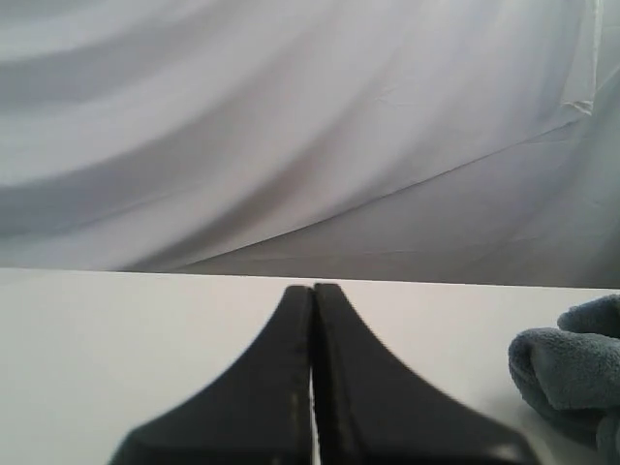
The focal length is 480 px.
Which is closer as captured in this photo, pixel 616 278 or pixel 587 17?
pixel 587 17

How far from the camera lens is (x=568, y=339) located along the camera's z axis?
1.322 feet

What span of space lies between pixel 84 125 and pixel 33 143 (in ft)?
0.464

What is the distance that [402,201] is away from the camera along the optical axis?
114.2 centimetres

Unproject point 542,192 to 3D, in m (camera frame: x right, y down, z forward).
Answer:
(0.541, -0.043, 1.108)

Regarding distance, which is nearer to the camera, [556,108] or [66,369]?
[66,369]

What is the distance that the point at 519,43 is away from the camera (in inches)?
39.89

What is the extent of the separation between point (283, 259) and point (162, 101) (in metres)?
0.478

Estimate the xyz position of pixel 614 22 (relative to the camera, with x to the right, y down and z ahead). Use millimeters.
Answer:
(631, -388, 990)

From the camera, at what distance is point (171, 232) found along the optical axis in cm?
121.2

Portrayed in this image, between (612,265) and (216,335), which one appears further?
(612,265)

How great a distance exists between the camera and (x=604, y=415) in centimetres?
37.7

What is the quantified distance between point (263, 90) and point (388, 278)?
553 millimetres

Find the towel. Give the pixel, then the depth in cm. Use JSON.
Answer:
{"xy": [573, 373], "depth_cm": 38.9}

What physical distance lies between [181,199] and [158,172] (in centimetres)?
8.3

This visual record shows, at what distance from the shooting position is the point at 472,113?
3.499ft

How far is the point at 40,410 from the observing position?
0.452 metres

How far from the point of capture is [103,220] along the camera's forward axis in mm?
1215
